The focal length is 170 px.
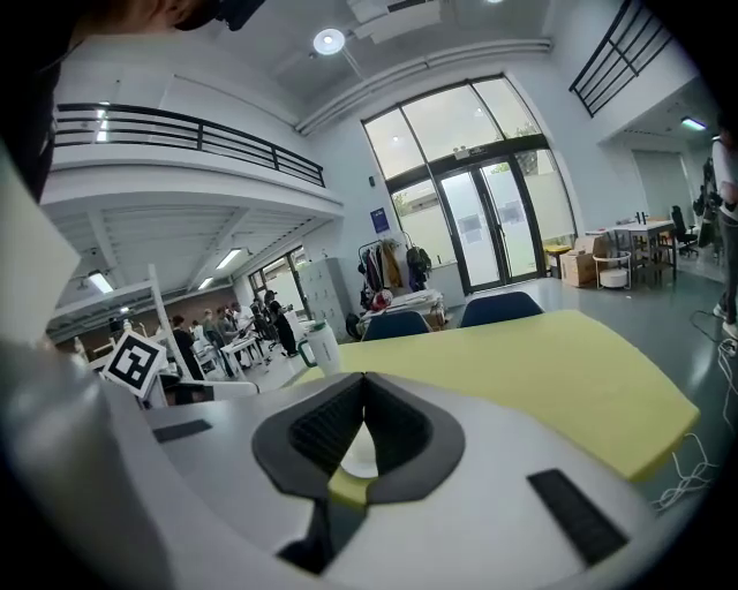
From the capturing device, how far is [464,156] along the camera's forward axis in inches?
101.44

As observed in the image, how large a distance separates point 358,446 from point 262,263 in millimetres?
5827

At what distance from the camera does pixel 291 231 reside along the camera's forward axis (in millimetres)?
4168

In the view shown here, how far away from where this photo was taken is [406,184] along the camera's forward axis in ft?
10.379

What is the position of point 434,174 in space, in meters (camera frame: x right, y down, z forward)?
(1.296, -2.277, 2.905)

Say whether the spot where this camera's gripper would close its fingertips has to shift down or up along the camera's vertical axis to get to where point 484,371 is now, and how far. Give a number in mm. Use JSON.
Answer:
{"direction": "down", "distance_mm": 177}

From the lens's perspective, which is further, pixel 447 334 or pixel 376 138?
pixel 376 138

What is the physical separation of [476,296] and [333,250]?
3.145m

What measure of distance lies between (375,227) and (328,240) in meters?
1.206

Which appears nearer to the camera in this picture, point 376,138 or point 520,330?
point 520,330

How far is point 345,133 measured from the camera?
3136 millimetres

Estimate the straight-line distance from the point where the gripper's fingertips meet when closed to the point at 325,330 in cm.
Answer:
49.9

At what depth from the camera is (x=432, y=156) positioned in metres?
2.821

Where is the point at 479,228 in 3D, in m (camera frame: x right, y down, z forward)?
(2.110, -1.186, 2.869)

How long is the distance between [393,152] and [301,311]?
15.646 ft

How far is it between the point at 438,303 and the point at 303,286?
118.44 inches

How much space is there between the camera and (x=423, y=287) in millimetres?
2960

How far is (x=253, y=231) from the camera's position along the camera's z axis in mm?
3230

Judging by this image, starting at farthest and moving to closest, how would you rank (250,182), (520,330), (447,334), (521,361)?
(250,182)
(447,334)
(520,330)
(521,361)

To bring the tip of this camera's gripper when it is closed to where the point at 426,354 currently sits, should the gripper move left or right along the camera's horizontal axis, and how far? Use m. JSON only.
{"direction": "right", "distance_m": 0.229}

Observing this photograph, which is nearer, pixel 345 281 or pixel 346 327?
pixel 346 327

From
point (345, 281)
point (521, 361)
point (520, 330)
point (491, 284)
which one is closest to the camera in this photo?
point (521, 361)

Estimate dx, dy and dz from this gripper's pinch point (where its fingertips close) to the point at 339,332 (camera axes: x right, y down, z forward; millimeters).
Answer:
(-626, 880, 3755)

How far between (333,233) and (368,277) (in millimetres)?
1458

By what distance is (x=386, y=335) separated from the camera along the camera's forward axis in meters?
0.904

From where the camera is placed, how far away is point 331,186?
3557 millimetres

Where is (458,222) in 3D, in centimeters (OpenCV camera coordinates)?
(174.0, -131.2, 299.9)
